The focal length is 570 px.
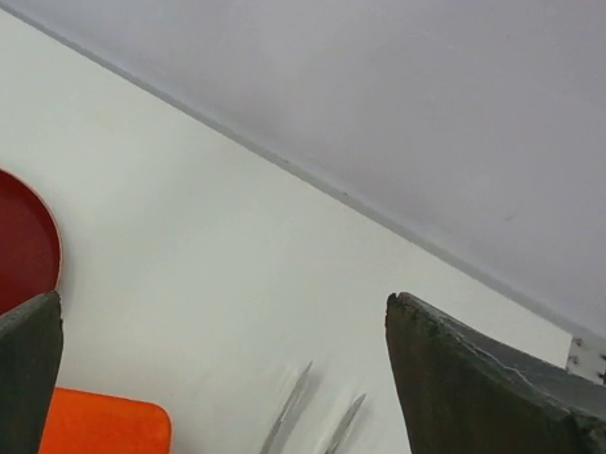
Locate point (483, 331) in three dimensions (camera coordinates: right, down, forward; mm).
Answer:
(208, 124, 698)

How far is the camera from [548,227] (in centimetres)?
69.5

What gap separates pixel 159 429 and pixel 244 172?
0.39m

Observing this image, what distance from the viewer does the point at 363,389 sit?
23.74 inches

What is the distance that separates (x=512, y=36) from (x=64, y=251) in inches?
20.07

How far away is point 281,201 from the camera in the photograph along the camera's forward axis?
0.74 m

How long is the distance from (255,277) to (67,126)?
0.32 metres

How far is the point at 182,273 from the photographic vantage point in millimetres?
629

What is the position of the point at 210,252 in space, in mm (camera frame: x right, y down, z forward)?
(-109, 30, 657)

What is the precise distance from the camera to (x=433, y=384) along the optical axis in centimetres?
11.8

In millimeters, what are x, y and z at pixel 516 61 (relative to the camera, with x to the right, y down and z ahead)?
(208, -163, 598)

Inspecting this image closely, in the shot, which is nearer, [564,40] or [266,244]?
[564,40]

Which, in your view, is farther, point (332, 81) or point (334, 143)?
point (334, 143)

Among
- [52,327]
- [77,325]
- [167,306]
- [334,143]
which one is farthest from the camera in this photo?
[334,143]

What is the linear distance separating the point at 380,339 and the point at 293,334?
100 mm

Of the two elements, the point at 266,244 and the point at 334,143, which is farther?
the point at 334,143

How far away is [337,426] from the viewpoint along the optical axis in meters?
0.57

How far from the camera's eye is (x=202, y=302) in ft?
2.01

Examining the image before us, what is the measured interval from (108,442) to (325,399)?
22.9cm

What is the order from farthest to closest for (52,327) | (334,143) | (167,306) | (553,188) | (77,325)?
(334,143) → (553,188) → (167,306) → (77,325) → (52,327)

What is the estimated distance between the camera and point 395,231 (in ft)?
2.52

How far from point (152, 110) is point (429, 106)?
0.37 meters

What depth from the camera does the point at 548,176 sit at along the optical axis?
2.158 ft
